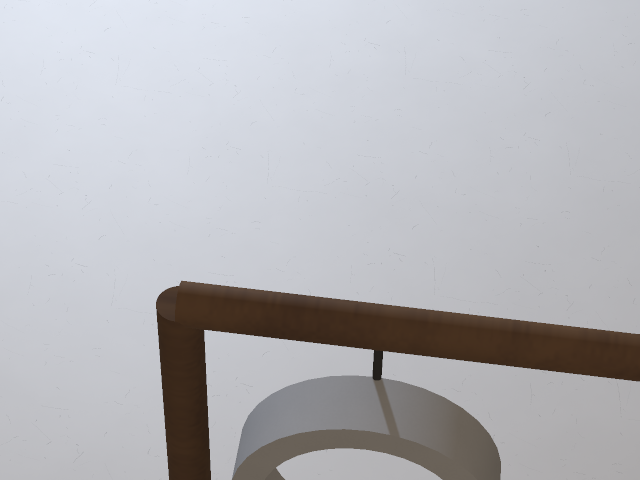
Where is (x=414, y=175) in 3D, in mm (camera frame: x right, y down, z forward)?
(68, -46, 1350)

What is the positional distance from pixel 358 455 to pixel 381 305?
551 millimetres

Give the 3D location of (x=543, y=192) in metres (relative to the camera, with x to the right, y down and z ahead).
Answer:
(0.159, -0.034, 1.341)

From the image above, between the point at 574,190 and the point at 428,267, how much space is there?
0.131 metres

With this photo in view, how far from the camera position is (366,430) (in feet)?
2.132

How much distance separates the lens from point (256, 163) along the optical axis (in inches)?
53.38

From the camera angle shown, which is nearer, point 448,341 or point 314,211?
point 448,341

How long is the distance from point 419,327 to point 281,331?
0.047 meters

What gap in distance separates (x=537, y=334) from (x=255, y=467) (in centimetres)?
11.6

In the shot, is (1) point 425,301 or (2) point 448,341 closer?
(2) point 448,341

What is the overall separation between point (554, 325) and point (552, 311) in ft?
2.074

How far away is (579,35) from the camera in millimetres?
1456

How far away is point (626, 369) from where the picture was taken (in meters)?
0.632

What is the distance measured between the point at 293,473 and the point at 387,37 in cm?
41.6

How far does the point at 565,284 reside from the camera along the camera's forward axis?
1282mm

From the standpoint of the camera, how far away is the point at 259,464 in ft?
2.208

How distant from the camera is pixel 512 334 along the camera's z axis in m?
0.634

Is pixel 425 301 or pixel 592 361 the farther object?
pixel 425 301

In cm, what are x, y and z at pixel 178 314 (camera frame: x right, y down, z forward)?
(-4.8, 2.6, 64.4)

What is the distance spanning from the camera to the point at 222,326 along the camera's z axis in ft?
2.114

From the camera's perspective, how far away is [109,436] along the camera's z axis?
3.902 feet
